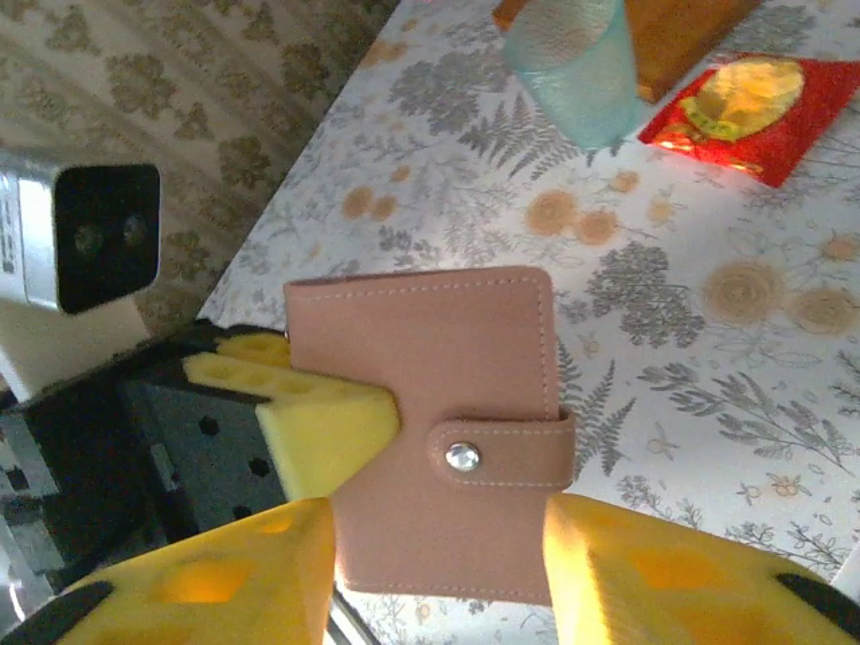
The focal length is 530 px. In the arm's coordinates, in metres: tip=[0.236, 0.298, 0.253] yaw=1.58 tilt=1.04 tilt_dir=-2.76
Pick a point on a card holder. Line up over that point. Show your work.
Card holder: pixel (430, 403)
Where the gripper would land: (679, 569)
Error right in the picture ≈ -0.025 m
Error up in the picture ≈ 0.038 m
Picture right, in the arm's axes = (cos(yaw), sin(yaw)) = (cos(1.58), sin(1.58)) = (-0.009, 1.000)
Picture up, in the arm's axes = (-sin(yaw), cos(yaw)) = (-1.000, -0.009)
Move = error right × picture right + error up × picture up = -0.025 × (-0.009, 1.000) + 0.038 × (-1.000, -0.009) = (-0.038, -0.025) m
Goal = tip + move = (0.236, 0.298) + (-0.038, -0.025) = (0.198, 0.273) m
Length of the move = √((-0.038)² + (-0.025)²) = 0.045 m
Lined up before moving (within 0.02 m)? 0.045 ≥ 0.02, so no
